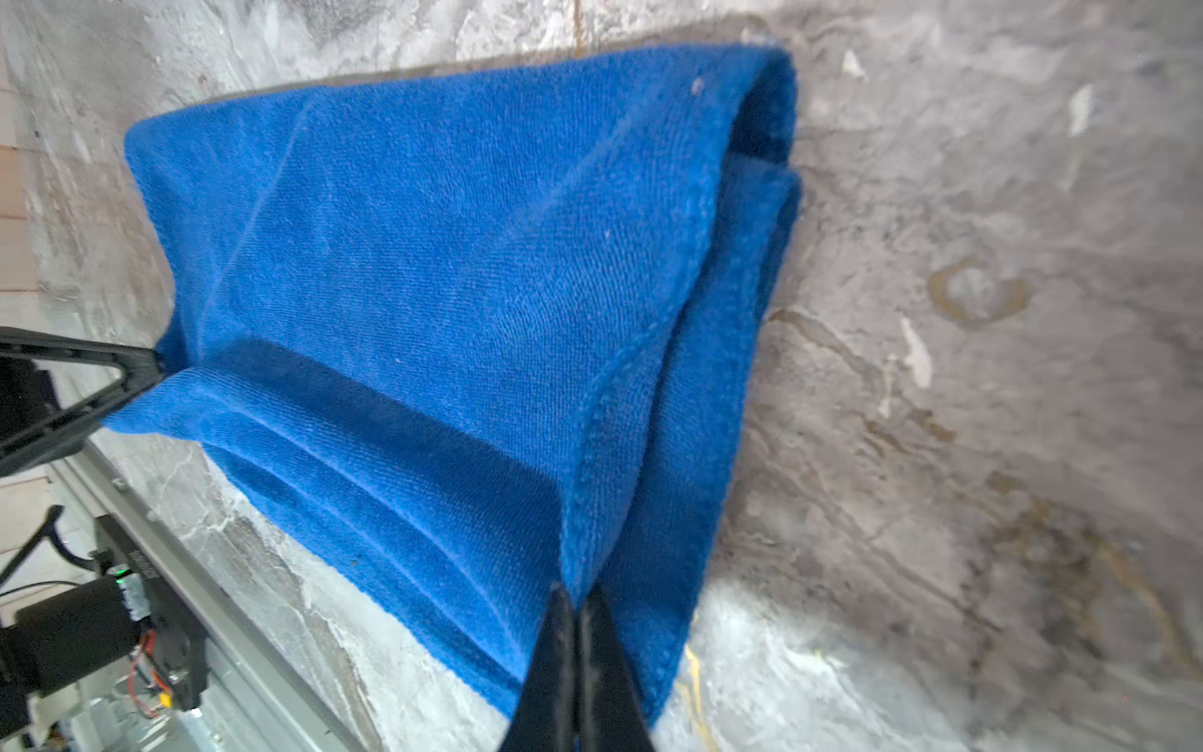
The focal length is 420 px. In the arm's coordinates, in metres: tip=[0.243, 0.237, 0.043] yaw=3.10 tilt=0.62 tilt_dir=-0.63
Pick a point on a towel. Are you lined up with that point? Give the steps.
Towel: pixel (473, 264)
Where the gripper would land if it went straight down: (603, 568)
Error right in the picture ≈ -0.039 m
Error up in the picture ≈ 0.074 m
Picture right, in the arm's axes = (cos(yaw), sin(yaw)) = (cos(3.10), sin(3.10)) = (-0.999, 0.042)
Picture up, in the arm's axes = (-sin(yaw), cos(yaw)) = (-0.042, -0.999)
Move = error right * picture right + error up * picture up = -0.039 * (-0.999, 0.042) + 0.074 * (-0.042, -0.999) = (0.036, -0.076) m
New position = tip + move = (0.243, 0.237) + (0.036, -0.076) = (0.279, 0.161) m
Distance to move = sqrt(0.036^2 + (-0.076)^2) = 0.084 m
Lined up (within 0.02 m)? 0.084 >= 0.02, so no
